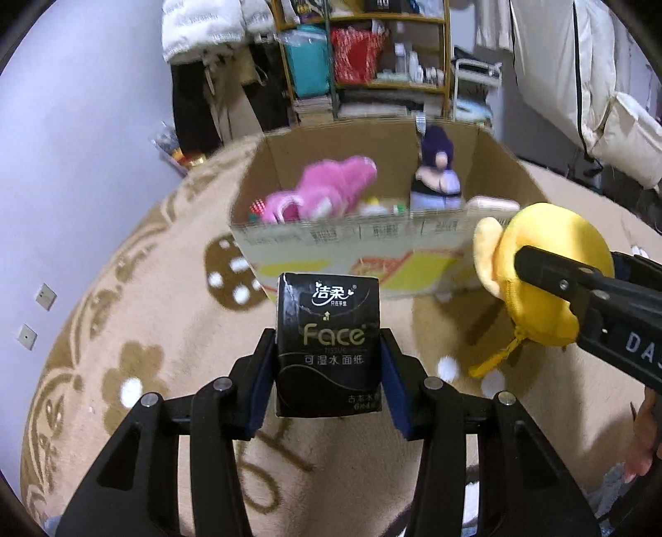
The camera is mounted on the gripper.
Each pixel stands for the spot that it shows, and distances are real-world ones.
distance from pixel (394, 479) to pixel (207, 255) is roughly 29.8 centimeters
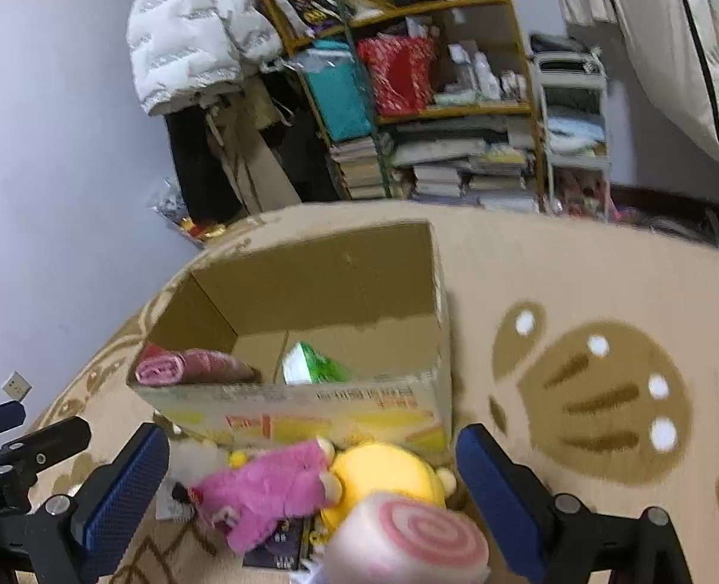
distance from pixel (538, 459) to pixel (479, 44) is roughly 120.4 centimeters
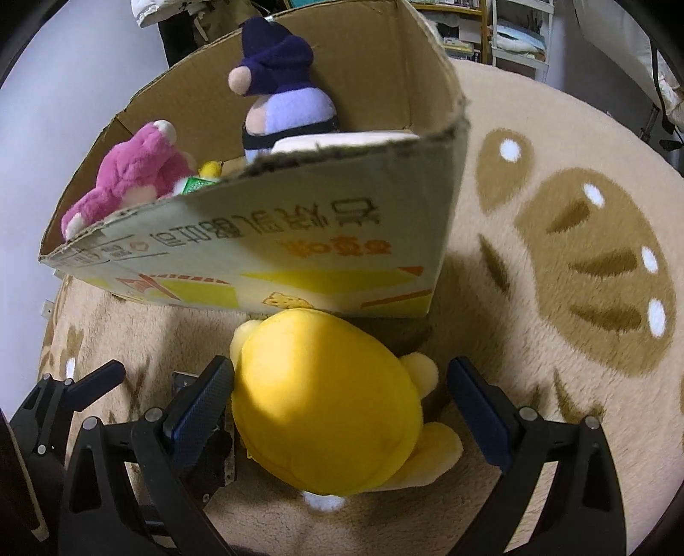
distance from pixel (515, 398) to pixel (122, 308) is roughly 31.5 centimeters
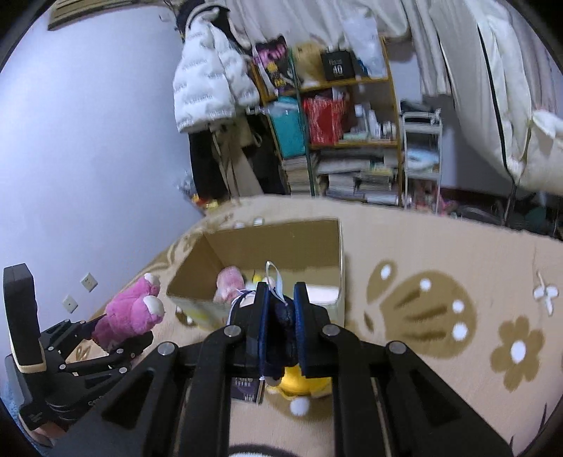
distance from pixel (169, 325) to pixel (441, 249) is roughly 54.4 centimeters
